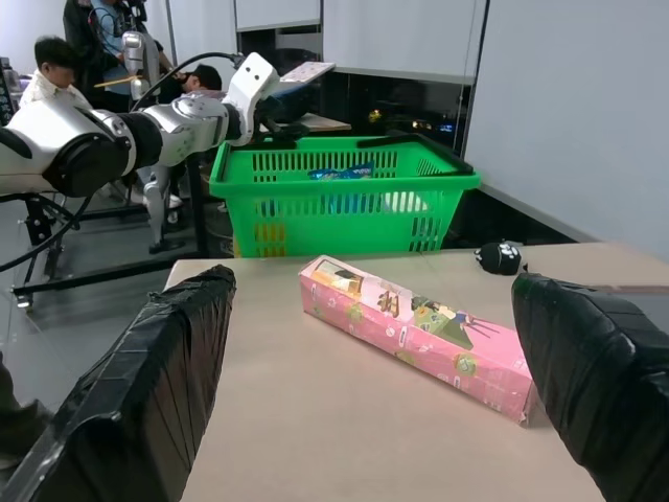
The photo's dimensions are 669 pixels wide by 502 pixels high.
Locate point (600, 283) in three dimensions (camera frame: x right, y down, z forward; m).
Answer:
(0.375, 0.047, 0.567)

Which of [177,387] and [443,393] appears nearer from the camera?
[177,387]

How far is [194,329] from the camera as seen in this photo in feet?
0.247

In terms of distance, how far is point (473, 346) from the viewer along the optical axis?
13.95 inches

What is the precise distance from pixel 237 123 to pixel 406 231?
0.290 meters

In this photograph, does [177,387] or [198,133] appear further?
[198,133]

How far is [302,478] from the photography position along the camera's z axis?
0.306 meters

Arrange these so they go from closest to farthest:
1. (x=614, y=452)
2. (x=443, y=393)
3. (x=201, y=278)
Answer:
(x=614, y=452)
(x=201, y=278)
(x=443, y=393)

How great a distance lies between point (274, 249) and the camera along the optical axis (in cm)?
62.7

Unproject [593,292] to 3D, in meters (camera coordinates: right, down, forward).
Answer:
(0.050, 0.008, 0.078)

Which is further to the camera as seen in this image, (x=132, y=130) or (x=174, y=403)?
(x=132, y=130)

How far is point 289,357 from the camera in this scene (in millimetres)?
432

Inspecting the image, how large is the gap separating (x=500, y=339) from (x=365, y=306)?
0.128 metres

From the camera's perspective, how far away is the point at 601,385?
67mm

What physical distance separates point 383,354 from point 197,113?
34.1 centimetres

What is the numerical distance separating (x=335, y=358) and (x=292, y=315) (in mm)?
93

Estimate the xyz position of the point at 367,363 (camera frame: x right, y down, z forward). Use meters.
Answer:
(0.039, 0.115, 0.420)

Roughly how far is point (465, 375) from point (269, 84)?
0.421m

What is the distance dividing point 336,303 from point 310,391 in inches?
3.85

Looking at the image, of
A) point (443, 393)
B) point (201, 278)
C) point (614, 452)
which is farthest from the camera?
point (443, 393)

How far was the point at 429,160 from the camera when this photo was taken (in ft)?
2.484

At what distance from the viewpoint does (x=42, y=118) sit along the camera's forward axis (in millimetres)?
342

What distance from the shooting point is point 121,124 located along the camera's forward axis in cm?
38.7
